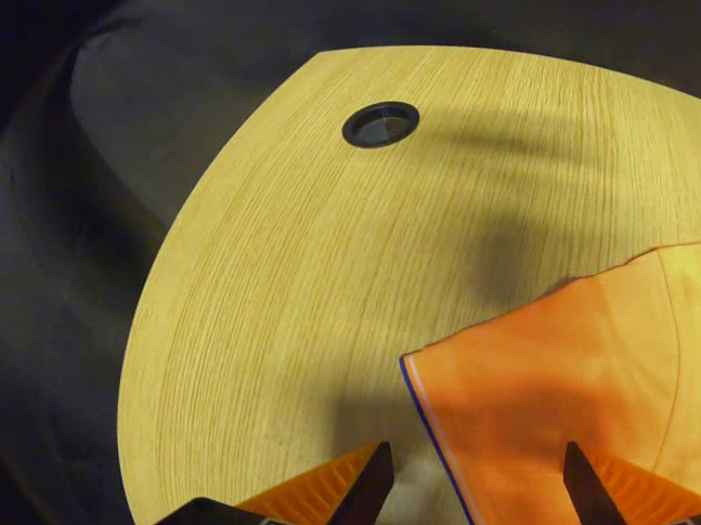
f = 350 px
(1) Find which of the spot at pixel column 361, row 326 and the wooden table located at column 307, row 263 lies farther from the camera.
Solution: The wooden table located at column 307, row 263.
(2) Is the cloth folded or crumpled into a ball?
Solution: Folded, lying flat
(3) Distance of the spot at pixel column 581, row 435 from the lens?
Solution: Around 4.5 inches.
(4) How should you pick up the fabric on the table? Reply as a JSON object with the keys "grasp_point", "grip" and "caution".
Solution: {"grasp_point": "the corner nearest the middle of the table", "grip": "gentle pinch between both fingers", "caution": "avoid pressing hard into the tabletop, and lift slowly so the layers stay together"}
(5) I'd like the distance from the camera to the spot at pixel column 547, row 520.
Solution: Around 3.9 inches.
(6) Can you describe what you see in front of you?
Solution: I see a light wood-grain tabletop with a curved edge and a round, black-rimmed fitting set into it. Some orange fabric lies on the right side, and the tips of my two orange, ribbed fingers show at the bottom. The area around the table is dark.
(7) Does the spot at pixel column 584, row 121 appear deeper in the image than the spot at pixel column 224, row 93? (yes/no)
Solution: No.
